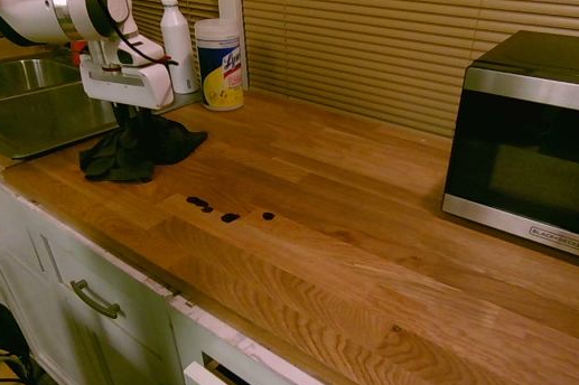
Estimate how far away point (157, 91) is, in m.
0.76
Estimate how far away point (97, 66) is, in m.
0.80
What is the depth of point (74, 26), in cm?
63.8
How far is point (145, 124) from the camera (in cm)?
83.3
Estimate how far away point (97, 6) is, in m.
0.63
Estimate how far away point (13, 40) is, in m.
0.66
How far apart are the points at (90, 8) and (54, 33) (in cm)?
7.2
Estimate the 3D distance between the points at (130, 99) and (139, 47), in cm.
9.9
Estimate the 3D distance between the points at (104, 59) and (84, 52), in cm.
10.9
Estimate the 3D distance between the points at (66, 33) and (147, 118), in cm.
21.2
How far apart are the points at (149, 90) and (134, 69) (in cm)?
3.9
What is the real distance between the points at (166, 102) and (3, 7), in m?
0.26
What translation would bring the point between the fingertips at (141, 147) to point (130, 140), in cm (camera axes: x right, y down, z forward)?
-2.0, -1.3, -0.6
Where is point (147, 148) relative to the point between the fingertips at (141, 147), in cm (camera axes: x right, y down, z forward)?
1.7, 0.4, -1.7
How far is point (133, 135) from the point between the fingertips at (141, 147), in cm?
2.7
